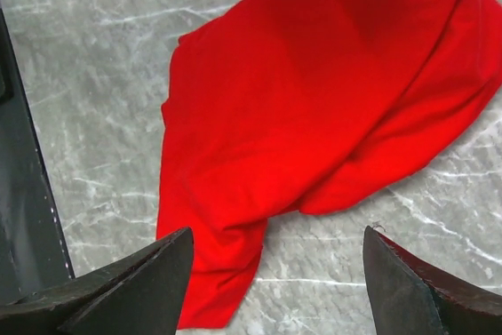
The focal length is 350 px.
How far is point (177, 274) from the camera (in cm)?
12.9
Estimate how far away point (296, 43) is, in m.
0.29
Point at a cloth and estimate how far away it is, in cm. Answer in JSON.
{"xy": [315, 95], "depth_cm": 28.7}
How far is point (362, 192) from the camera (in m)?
0.30
